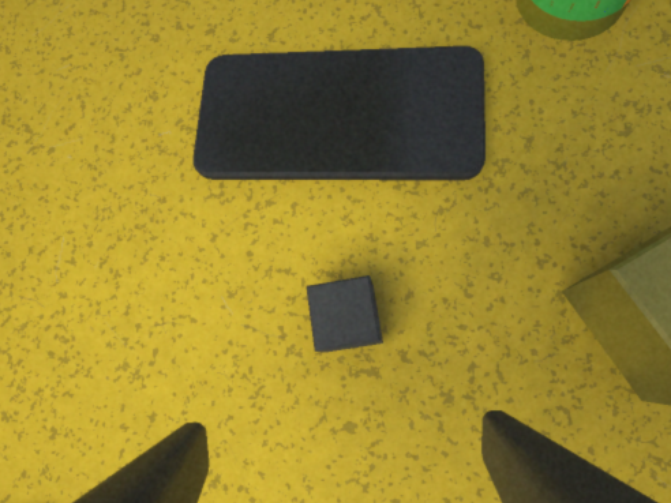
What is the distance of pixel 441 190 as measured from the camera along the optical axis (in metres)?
0.24

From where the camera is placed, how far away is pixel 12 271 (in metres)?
0.26

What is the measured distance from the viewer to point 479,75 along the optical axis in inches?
9.50

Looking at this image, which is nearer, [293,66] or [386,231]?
[386,231]

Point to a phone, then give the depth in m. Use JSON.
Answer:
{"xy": [343, 115], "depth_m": 0.247}

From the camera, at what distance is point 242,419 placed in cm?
22.7

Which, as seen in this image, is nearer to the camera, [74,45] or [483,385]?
[483,385]

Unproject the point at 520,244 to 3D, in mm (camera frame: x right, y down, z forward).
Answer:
(89, -3, 227)

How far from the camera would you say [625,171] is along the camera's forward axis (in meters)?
0.23

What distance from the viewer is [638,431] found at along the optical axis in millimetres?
202

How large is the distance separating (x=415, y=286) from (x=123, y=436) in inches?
6.34

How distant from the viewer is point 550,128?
0.24 m

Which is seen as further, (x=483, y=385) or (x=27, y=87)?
(x=27, y=87)

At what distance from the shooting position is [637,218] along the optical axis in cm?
22.2

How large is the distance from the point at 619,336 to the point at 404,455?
0.10m

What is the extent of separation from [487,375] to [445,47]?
16.9cm

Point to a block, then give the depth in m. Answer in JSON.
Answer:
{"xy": [344, 314], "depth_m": 0.202}

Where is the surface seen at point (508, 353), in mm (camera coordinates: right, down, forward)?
(79, 47, 216)

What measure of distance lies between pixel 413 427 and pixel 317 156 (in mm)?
140
